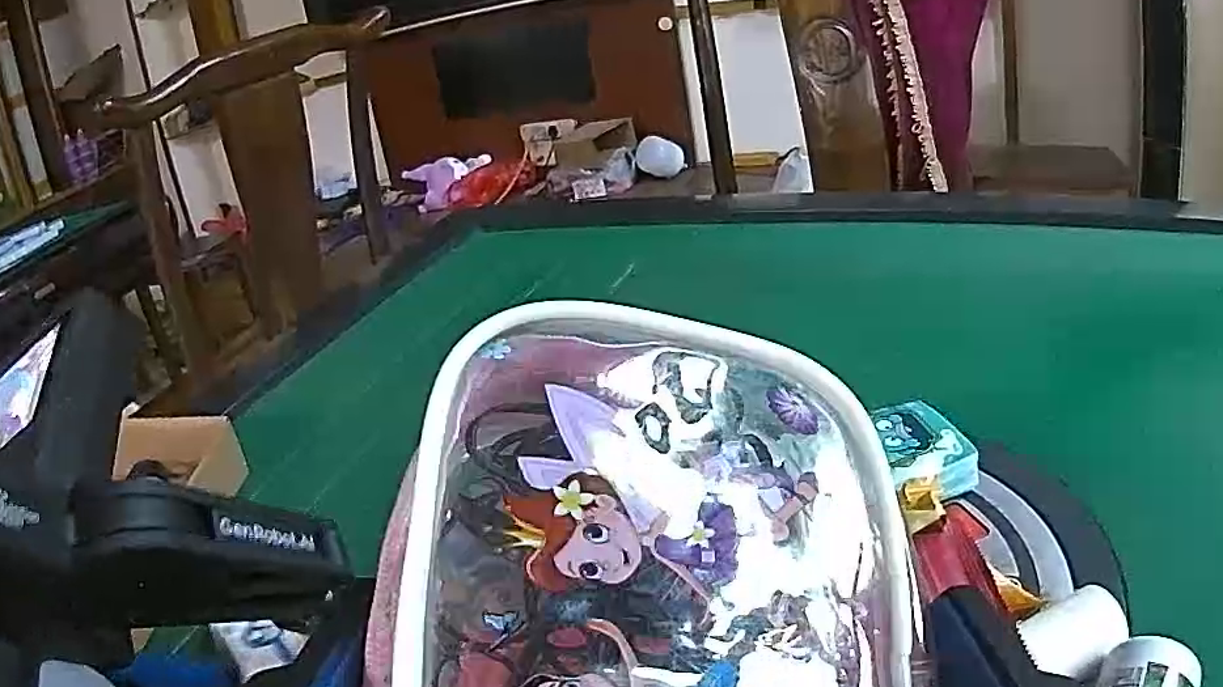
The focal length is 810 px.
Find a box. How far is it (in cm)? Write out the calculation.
Position in the image: (587, 145)
Endpoints: (551, 158), (634, 130)
Apparent size = sqrt((634 - 551)^2 + (158 - 130)^2) = 88 px
Real size: about 25.5 cm
Depth = focal length * real size / apparent size = 810 * 25.5 / 88 = 234.7 cm
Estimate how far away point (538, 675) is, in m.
0.09
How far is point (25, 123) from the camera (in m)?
2.44
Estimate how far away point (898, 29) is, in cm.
107.3
